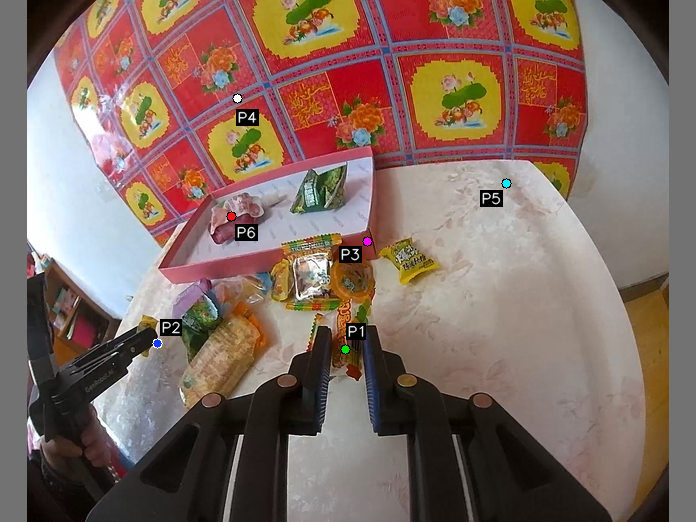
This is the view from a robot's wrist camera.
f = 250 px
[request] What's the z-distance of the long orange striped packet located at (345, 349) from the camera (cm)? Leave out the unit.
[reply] 10.6
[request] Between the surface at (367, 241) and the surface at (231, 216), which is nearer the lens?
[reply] surface at (367, 241)
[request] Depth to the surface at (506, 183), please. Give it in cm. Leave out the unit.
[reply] 22.4
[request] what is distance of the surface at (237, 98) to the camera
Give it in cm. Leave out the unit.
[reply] 24.3
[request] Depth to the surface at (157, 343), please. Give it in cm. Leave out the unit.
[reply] 21.9
